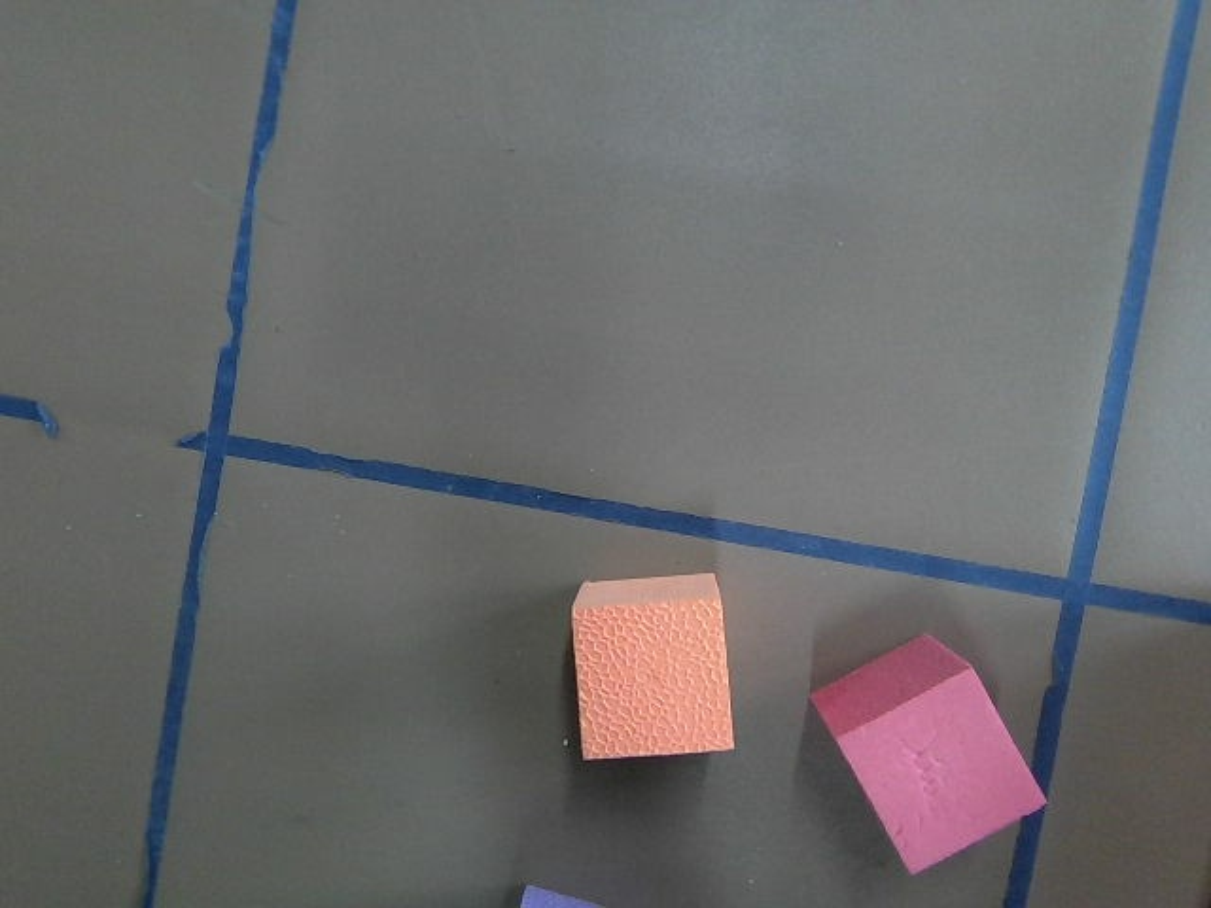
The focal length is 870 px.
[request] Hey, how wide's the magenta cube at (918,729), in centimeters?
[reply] It's about 6cm across.
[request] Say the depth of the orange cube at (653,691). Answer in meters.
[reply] 0.34m or so.
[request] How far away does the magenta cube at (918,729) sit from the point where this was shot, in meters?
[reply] Close to 0.34m.
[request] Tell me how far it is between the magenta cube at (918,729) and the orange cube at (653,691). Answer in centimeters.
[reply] I get 10cm.
